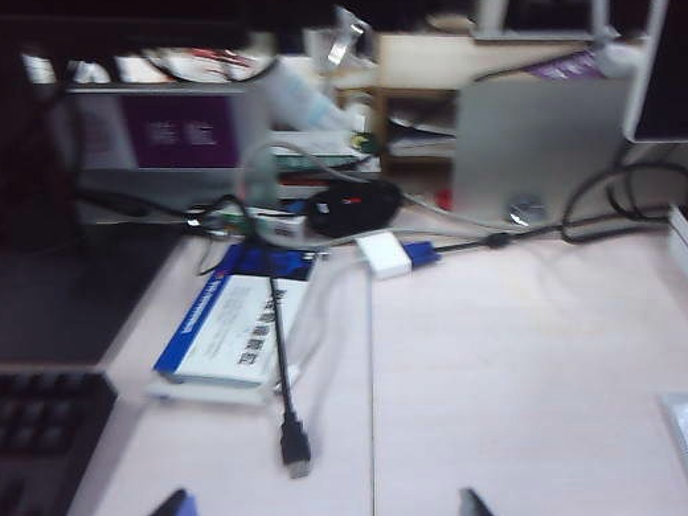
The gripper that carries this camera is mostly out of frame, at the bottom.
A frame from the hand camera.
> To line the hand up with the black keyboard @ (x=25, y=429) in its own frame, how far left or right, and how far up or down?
left by 24 cm, down by 21 cm
